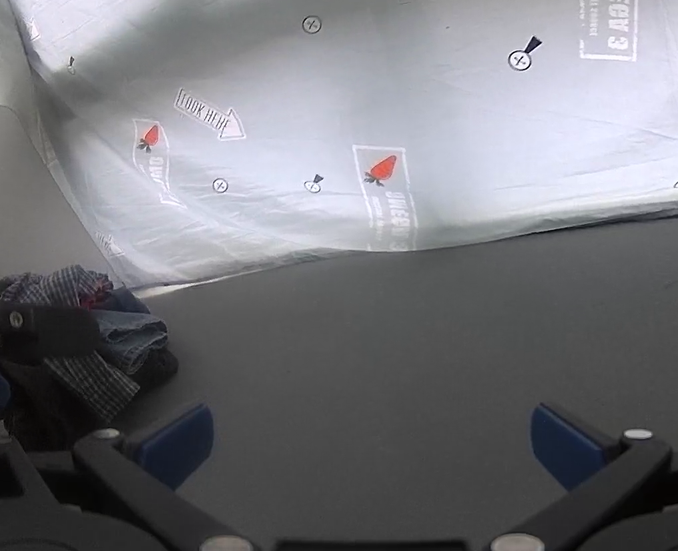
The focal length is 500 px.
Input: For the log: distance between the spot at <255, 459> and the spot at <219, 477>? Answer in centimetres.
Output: Straight line: 4.7 cm.
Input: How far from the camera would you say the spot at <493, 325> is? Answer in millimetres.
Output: I'd say 575 mm.
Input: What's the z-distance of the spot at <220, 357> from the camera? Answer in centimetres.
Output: Somewhere near 73.3 cm.
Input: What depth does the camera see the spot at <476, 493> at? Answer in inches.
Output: Around 15.1 in.
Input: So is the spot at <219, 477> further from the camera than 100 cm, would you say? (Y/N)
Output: N
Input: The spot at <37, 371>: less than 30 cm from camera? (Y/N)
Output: N
